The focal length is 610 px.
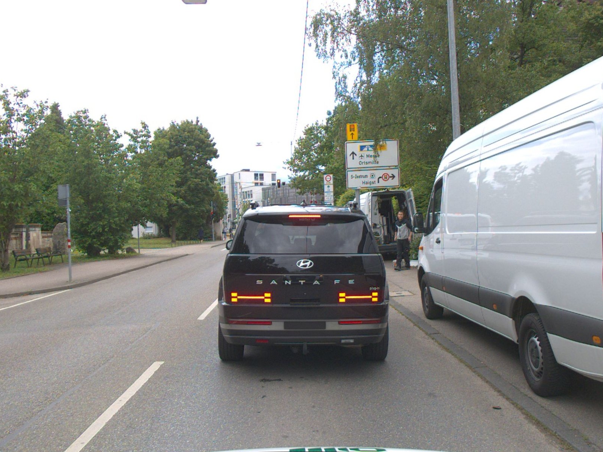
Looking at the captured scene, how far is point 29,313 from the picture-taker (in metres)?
12.4

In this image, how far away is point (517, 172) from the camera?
5752 millimetres

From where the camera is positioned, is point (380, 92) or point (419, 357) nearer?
point (419, 357)

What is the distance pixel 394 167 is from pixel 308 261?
17445 mm

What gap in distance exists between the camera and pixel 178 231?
7206 cm

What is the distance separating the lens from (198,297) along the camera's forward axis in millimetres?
12938

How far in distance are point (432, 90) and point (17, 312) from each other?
15.2m

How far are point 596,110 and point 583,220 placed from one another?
76 cm

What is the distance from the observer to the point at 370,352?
21.9 ft

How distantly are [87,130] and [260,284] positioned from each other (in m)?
27.4

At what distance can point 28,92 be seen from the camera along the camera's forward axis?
70.3 ft

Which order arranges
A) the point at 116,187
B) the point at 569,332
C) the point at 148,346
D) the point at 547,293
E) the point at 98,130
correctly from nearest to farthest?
the point at 569,332 < the point at 547,293 < the point at 148,346 < the point at 98,130 < the point at 116,187

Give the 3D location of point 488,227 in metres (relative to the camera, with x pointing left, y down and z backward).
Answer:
(-2.03, 0.02, -6.61)

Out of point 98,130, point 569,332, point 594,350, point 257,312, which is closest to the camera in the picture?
point 594,350

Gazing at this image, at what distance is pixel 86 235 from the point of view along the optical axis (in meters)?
32.4

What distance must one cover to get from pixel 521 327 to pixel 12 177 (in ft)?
65.3

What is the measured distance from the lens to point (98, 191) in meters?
33.0

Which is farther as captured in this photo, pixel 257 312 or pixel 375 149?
pixel 375 149

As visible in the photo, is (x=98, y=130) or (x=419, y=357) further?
(x=98, y=130)

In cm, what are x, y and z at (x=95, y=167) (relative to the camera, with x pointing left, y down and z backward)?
(1072, -291, -3177)

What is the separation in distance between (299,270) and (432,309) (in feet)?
14.1

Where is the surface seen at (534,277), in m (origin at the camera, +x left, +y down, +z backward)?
(-2.04, 0.43, -5.32)

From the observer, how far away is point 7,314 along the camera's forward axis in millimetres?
12252
